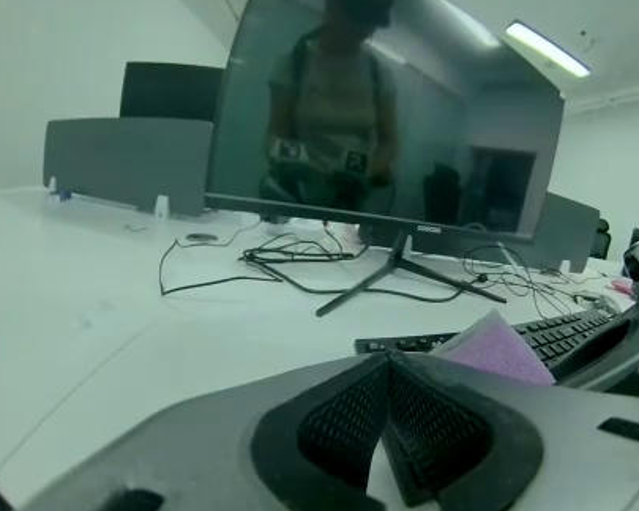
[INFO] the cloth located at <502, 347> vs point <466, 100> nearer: the cloth located at <502, 347>
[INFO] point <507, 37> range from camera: 1.636 m
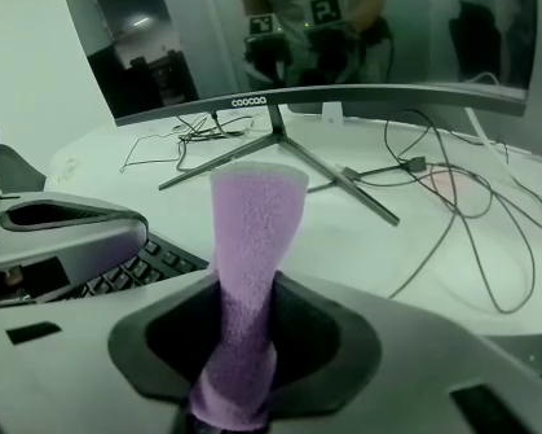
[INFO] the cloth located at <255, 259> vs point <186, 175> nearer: the cloth located at <255, 259>
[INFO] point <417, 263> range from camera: 0.155 m
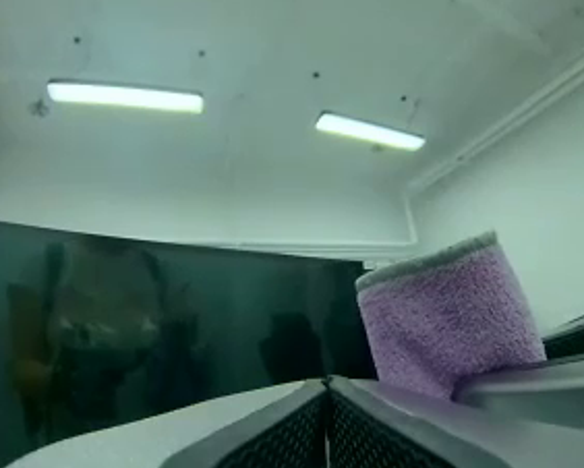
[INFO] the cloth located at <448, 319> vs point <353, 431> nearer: point <353, 431>
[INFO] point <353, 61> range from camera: 2.671 m
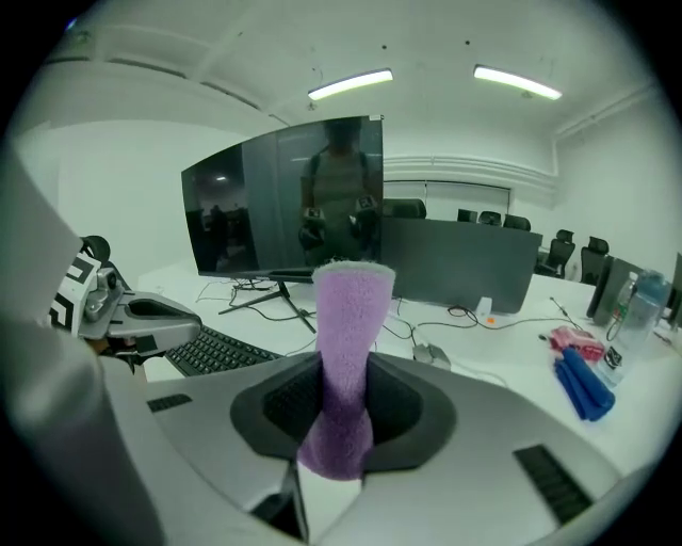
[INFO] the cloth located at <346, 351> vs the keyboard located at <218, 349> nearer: the cloth
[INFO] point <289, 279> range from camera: 0.406 m
